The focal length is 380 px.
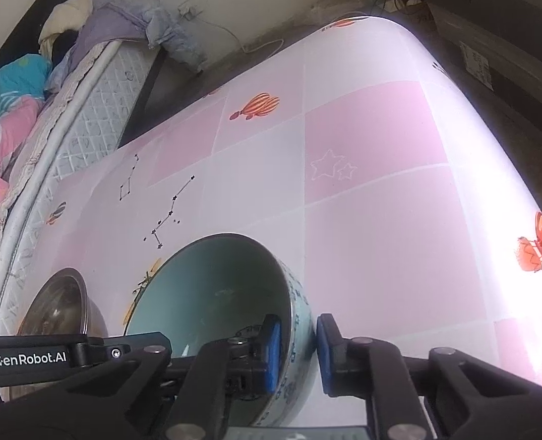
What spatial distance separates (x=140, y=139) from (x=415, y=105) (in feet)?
1.298

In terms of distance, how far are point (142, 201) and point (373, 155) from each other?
0.862 ft

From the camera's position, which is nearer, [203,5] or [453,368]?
[453,368]

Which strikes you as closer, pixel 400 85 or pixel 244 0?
pixel 400 85

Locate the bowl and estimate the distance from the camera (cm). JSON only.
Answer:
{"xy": [210, 291], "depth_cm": 18.4}

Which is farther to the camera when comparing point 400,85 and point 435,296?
point 400,85

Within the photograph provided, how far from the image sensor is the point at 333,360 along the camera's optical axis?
0.096 m

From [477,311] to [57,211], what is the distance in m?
0.612

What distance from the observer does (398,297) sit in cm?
18.4

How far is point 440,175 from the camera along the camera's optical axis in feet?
0.681

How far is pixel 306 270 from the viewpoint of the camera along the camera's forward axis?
0.227 m

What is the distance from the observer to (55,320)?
0.331m

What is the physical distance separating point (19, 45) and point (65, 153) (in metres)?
1.157

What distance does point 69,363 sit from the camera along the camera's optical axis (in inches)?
5.63

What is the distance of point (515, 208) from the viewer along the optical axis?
0.183 m

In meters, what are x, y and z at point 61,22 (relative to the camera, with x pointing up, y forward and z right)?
(0.884, 1.334, -0.946)

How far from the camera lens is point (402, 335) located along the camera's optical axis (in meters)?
0.172

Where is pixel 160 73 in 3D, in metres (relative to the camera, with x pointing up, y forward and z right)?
(0.634, 1.504, -0.482)
